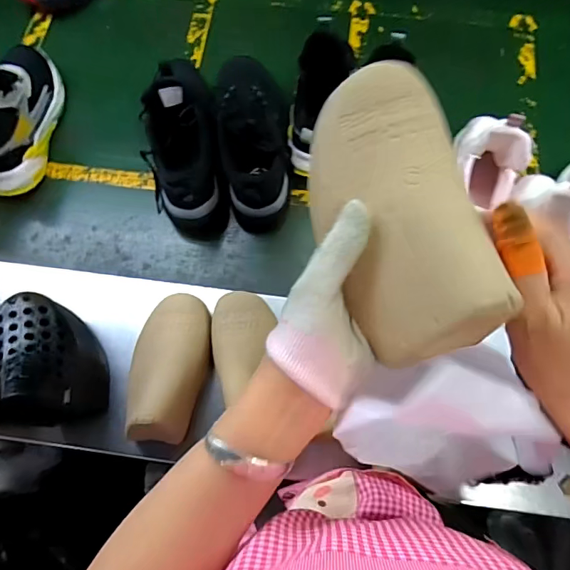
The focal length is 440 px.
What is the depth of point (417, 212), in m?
0.246
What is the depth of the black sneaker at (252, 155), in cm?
67.6
